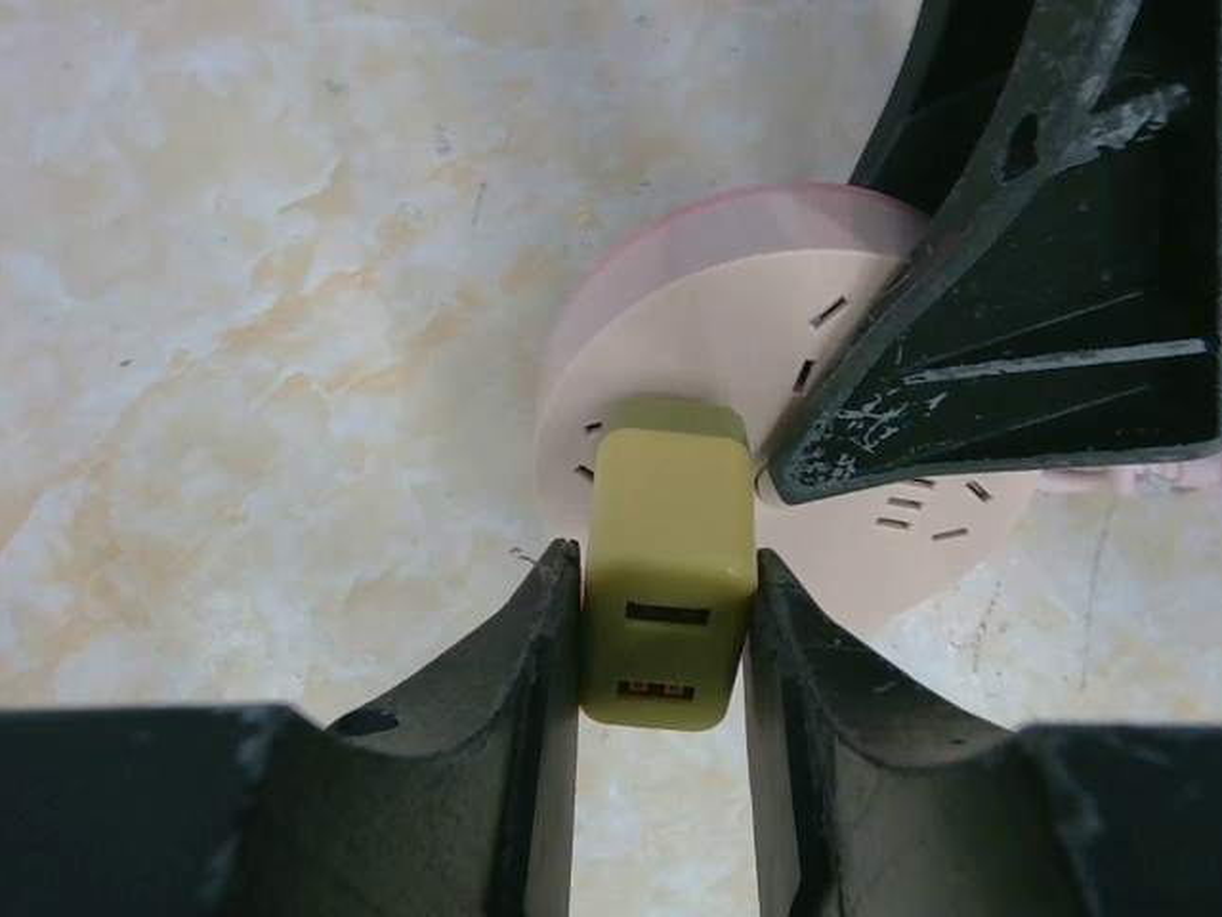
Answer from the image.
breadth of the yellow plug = 2.4 cm.
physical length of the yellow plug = 5.6 cm.
